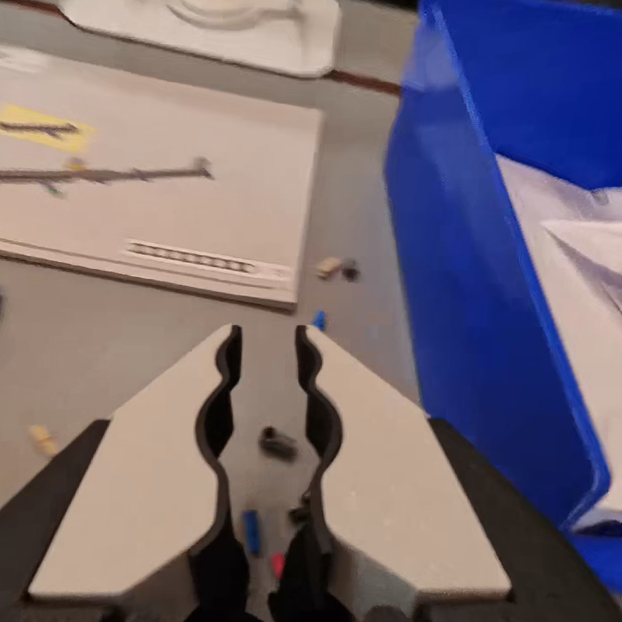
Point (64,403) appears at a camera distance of 0.188 m.
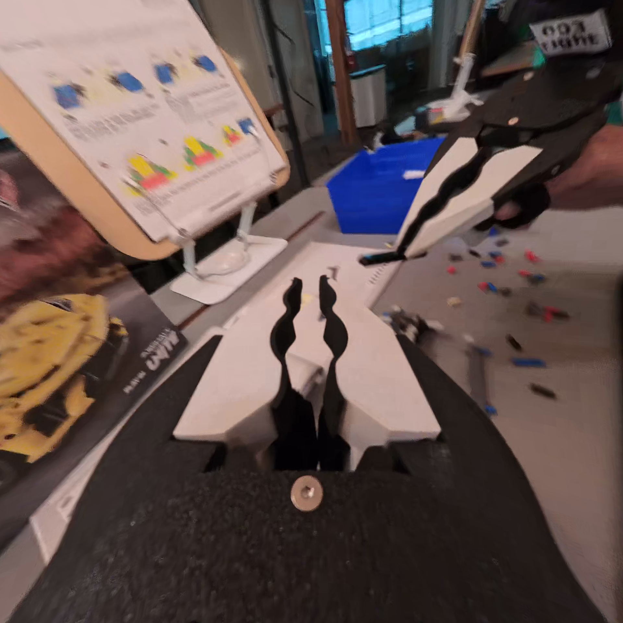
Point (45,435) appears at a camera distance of 0.259 m.
